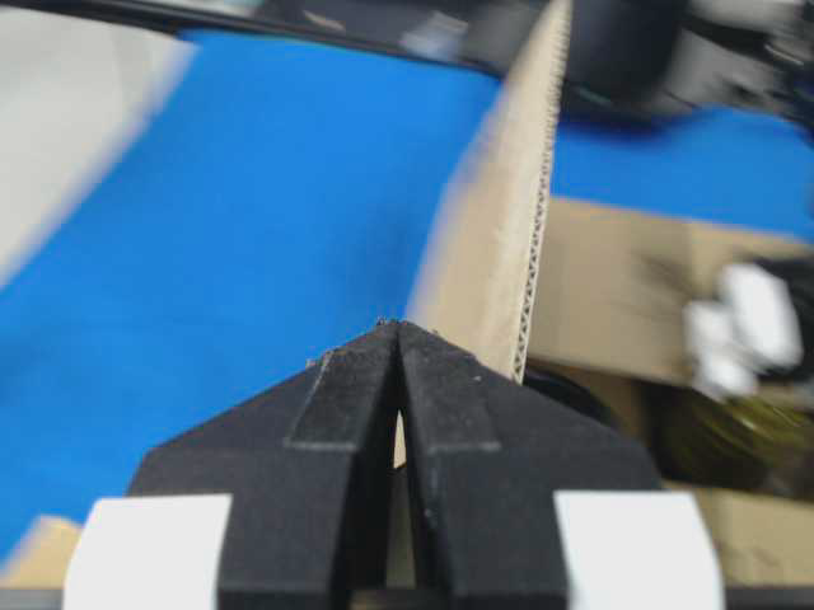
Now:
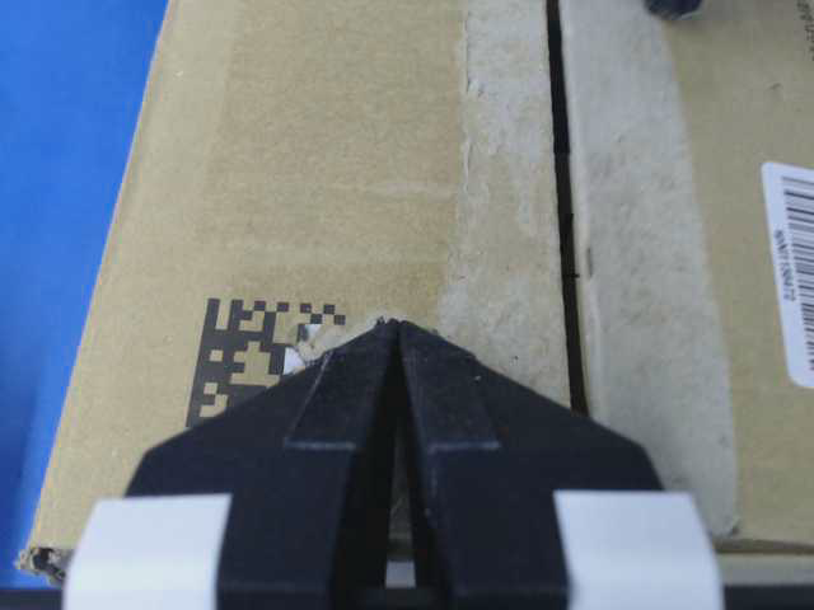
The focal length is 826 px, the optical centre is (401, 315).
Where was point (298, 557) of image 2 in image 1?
on the gripper
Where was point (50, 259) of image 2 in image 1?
hidden
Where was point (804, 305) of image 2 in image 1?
out of view
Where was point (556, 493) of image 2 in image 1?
on the gripper
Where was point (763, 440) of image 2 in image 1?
out of view
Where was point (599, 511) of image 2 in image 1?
on the gripper
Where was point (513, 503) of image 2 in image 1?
on the gripper
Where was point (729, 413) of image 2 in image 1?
out of view
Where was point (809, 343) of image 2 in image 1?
out of view
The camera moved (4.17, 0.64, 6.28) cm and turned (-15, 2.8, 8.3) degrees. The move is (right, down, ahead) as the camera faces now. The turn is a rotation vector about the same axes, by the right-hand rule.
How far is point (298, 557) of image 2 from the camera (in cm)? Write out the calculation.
In image 1: it moves with the camera, so can't triangulate
Depth by eye ~ 7.8 cm
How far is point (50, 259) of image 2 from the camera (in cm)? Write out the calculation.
In image 1: hidden, so can't triangulate
Depth by eye ~ 31.4 cm
